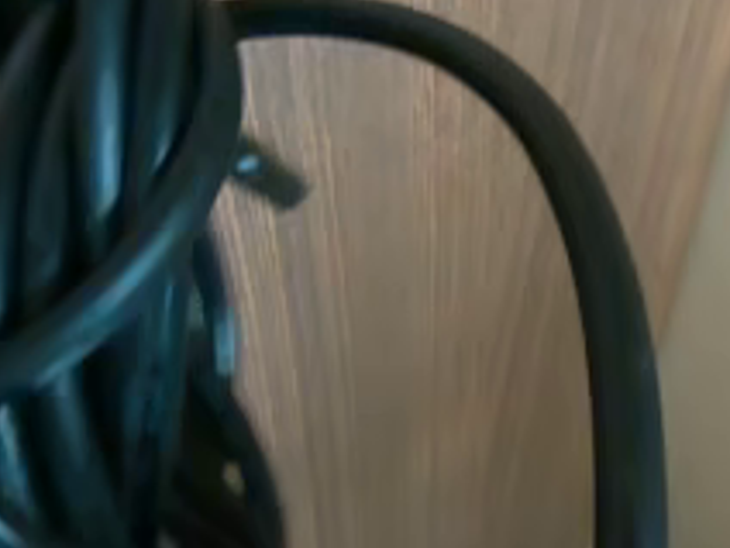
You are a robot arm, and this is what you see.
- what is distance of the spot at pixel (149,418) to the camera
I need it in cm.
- 12.4 cm
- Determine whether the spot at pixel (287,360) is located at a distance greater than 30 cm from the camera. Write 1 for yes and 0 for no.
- 1
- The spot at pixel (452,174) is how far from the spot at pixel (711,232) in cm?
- 21.4 cm
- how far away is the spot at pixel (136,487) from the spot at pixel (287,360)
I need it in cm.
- 35.4 cm
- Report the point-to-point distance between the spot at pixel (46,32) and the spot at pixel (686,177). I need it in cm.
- 47.7 cm
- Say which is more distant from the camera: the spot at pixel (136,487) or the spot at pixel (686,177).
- The spot at pixel (686,177)
